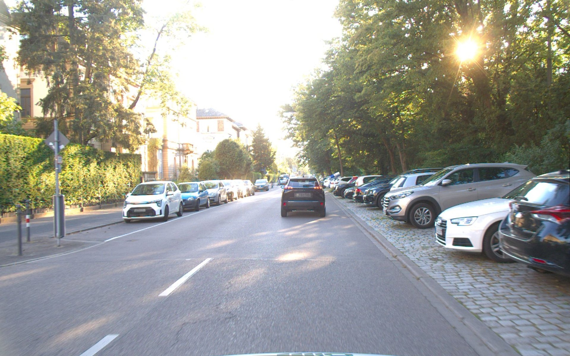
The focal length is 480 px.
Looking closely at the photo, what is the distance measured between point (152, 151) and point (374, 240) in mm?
48837

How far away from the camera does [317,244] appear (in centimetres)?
1122

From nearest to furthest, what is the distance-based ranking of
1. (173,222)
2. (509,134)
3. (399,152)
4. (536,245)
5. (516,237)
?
(536,245) < (516,237) < (173,222) < (509,134) < (399,152)

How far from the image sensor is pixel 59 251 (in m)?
11.2

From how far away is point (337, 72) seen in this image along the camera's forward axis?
3634 cm

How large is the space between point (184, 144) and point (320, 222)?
169ft

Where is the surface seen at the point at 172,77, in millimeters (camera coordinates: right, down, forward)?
(-7952, -6352, 32690)

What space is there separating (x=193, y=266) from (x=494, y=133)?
694 inches

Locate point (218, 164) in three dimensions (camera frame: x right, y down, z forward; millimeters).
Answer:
(-9323, -1378, 62986)

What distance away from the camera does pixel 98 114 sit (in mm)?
25167

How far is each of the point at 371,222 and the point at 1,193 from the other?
44.9 ft

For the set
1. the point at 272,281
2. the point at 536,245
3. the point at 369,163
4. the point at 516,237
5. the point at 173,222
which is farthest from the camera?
the point at 369,163

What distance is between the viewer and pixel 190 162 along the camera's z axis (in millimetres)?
68794

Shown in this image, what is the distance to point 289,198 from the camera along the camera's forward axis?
59.5 ft

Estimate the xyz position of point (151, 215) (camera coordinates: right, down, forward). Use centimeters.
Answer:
(-515, 143, 1781)

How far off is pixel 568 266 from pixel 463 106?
2076 cm

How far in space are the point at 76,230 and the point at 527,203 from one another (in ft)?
45.0

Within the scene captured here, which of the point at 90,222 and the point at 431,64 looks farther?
the point at 431,64

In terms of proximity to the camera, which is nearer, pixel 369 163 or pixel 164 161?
pixel 369 163

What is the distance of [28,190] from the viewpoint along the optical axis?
19.6m

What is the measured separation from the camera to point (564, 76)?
2320 cm

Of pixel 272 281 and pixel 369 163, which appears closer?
pixel 272 281

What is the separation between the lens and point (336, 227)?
1497 cm
